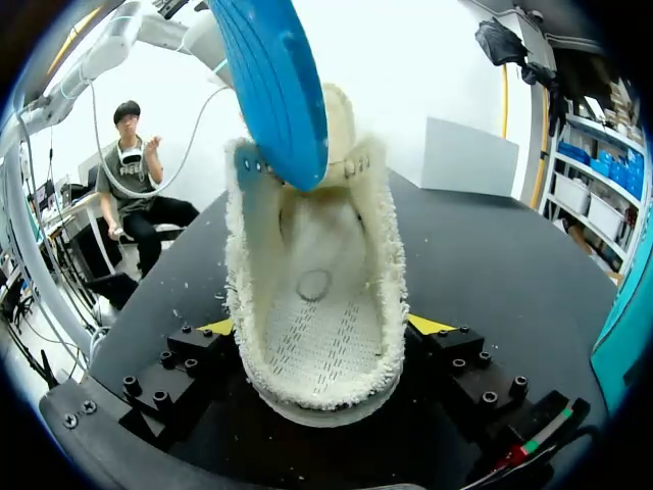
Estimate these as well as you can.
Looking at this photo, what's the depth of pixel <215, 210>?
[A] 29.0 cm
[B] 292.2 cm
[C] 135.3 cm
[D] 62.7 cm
[A] 29.0 cm
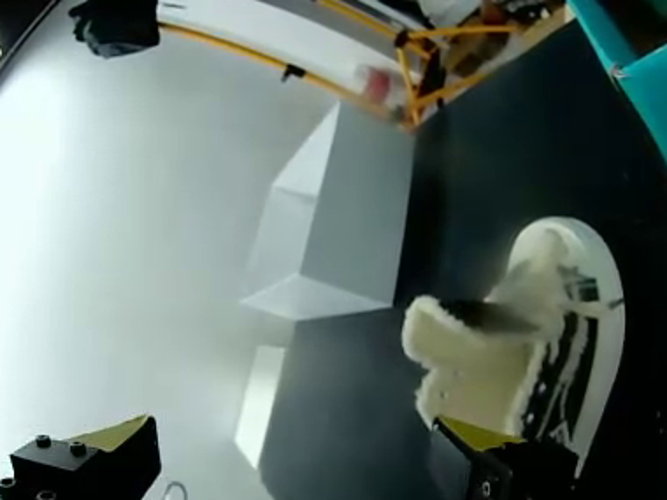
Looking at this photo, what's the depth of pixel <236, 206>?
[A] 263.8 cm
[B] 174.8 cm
[B] 174.8 cm
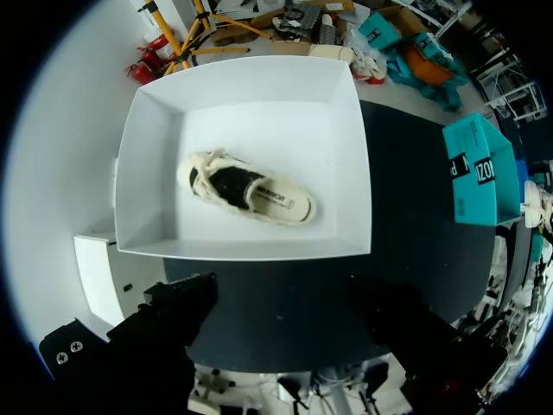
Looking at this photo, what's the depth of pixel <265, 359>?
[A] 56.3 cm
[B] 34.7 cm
[B] 34.7 cm
